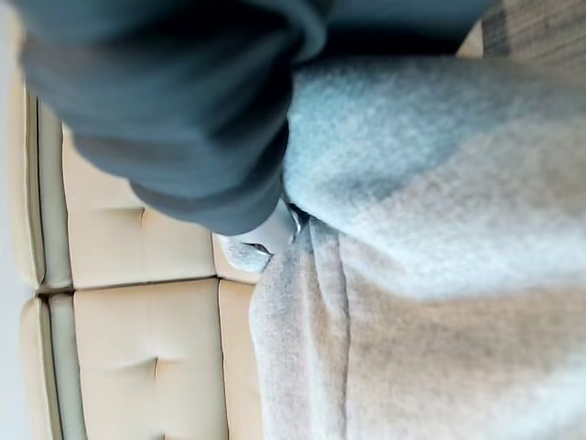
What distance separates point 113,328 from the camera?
34.08 inches

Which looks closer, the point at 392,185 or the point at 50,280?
the point at 392,185

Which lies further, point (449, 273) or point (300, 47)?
point (449, 273)

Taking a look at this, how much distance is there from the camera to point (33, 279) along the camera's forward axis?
0.85m

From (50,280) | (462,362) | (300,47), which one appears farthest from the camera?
(50,280)

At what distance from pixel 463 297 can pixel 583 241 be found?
0.03 metres

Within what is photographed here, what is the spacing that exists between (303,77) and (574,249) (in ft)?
0.26

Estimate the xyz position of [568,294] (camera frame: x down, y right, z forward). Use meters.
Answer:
(0.015, 0.073, 0.072)

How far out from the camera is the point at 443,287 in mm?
86

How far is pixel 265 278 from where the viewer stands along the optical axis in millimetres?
103

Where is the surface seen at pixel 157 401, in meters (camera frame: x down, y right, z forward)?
(0.516, -0.377, 0.889)

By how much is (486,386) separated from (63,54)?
0.376 feet

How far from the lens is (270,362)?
102 millimetres

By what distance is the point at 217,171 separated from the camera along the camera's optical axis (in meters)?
0.07

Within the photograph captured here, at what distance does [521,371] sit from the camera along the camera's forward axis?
7.3 centimetres

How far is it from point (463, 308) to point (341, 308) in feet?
0.12

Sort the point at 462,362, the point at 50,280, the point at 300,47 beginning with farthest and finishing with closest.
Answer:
1. the point at 50,280
2. the point at 462,362
3. the point at 300,47

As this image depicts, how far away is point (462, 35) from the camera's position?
0.06m

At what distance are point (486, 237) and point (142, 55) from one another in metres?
0.09

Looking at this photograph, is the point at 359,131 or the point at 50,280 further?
the point at 50,280

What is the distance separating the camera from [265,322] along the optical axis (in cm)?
10.2

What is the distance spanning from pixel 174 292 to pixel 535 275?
935mm

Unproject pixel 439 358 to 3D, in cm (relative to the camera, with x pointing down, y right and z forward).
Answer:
(3.6, 4.7, 8.5)
